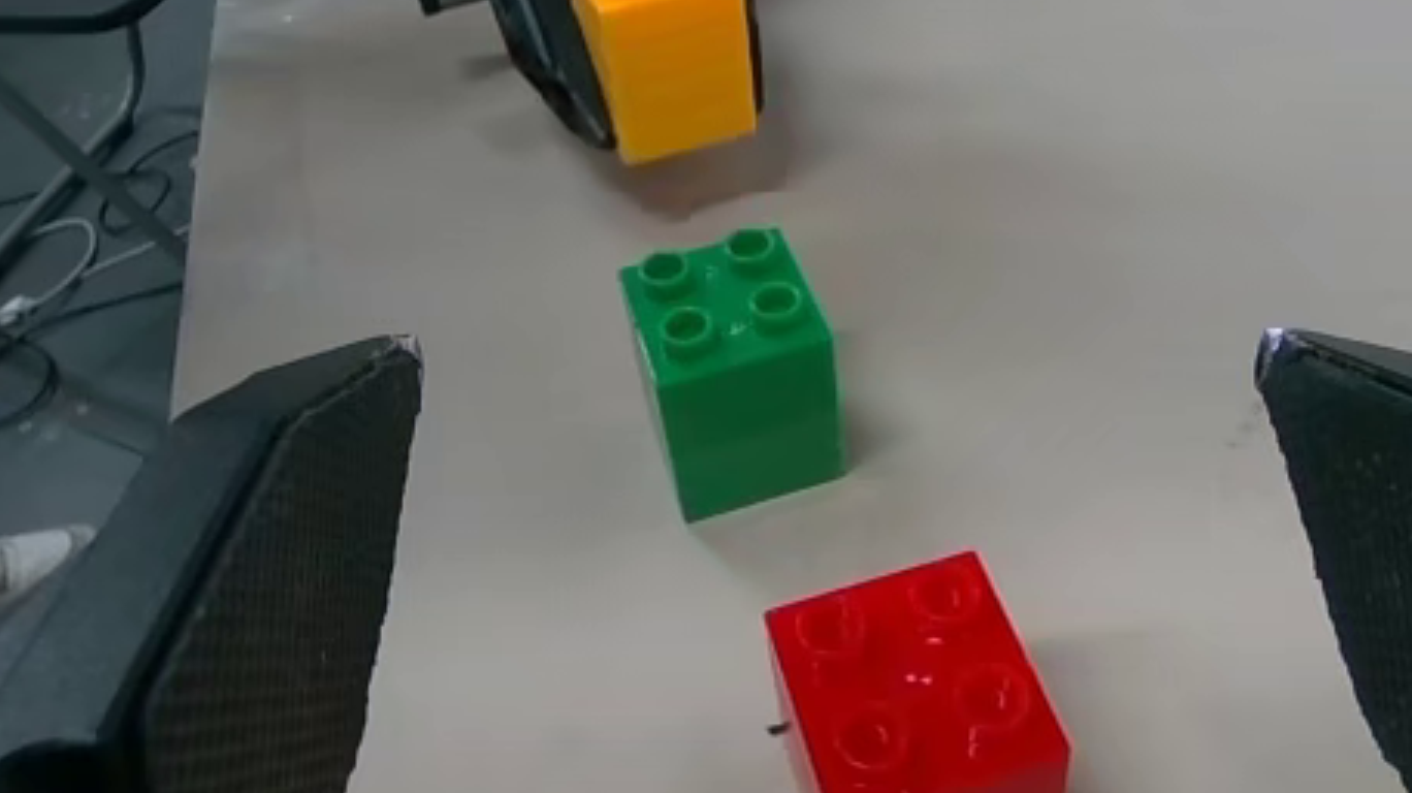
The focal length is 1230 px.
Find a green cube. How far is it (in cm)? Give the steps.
Location: (735, 342)
Opposite edges: (709, 248), (776, 494)
Size in pixels = √((776 − 709)² + (494 − 248)²) = 255 px
True size ≈ 4.5 cm
Distance = focal length × true size / size in pixels = 1230 × 4.5 / 255 = 21.7 cm
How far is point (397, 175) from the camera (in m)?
0.309
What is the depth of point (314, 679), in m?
0.076
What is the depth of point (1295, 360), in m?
0.094
